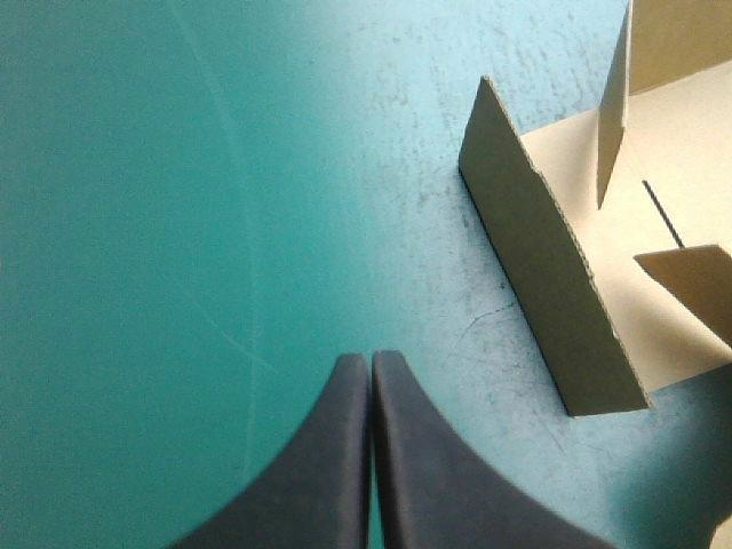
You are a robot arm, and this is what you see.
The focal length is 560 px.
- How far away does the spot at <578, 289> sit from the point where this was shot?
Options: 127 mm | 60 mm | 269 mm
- 269 mm
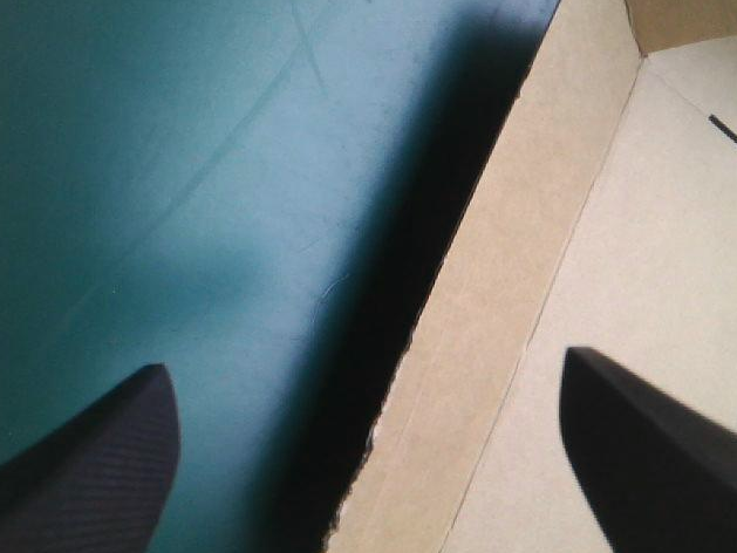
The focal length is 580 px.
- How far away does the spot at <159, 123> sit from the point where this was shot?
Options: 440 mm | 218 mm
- 218 mm
